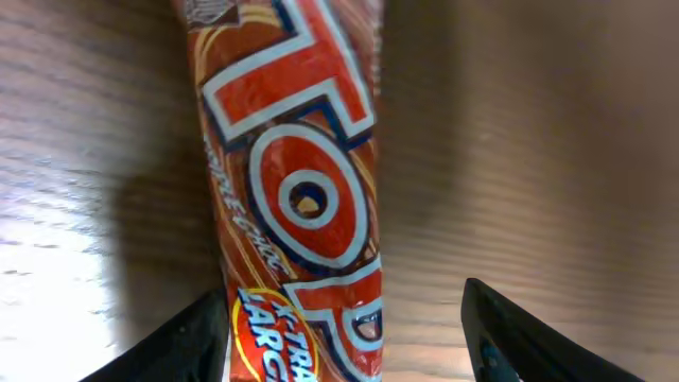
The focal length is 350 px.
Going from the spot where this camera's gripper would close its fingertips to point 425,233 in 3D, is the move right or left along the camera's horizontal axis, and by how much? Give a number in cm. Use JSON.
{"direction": "right", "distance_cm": 3.2}

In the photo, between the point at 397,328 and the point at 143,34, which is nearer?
the point at 143,34

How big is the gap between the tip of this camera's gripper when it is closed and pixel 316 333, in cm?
1.4

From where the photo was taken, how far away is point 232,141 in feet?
0.236

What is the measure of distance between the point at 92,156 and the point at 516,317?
103mm

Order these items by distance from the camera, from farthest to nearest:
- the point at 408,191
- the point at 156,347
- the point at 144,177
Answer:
1. the point at 408,191
2. the point at 144,177
3. the point at 156,347

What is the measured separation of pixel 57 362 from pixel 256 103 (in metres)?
0.084

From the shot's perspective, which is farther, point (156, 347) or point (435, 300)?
point (435, 300)

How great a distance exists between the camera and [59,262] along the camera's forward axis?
8.3cm

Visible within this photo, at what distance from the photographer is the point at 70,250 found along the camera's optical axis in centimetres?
8.3

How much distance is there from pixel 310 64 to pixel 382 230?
6.4 centimetres

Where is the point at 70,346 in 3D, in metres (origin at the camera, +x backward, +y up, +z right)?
(-0.088, -0.040, -0.068)

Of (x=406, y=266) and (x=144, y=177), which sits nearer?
(x=144, y=177)

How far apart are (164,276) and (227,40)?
6.3cm

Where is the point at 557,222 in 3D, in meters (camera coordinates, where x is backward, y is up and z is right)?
(-0.147, -0.014, 0.095)

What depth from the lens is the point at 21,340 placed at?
83mm

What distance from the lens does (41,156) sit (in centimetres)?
7.8

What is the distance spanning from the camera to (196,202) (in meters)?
0.092

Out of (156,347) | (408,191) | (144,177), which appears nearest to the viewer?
(156,347)

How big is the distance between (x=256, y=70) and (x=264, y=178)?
2.2 centimetres

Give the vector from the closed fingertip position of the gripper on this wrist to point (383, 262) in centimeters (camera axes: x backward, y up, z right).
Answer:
(-2.4, 1.0, 1.6)

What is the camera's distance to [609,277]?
170 mm

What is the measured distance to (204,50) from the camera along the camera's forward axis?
0.069 metres

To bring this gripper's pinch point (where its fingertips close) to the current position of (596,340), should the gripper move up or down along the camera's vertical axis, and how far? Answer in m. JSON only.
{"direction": "down", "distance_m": 0.044}

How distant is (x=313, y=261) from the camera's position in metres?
0.077

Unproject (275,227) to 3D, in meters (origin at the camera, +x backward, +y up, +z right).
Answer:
(-0.076, -0.008, -0.013)

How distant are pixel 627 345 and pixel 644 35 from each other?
0.531 ft
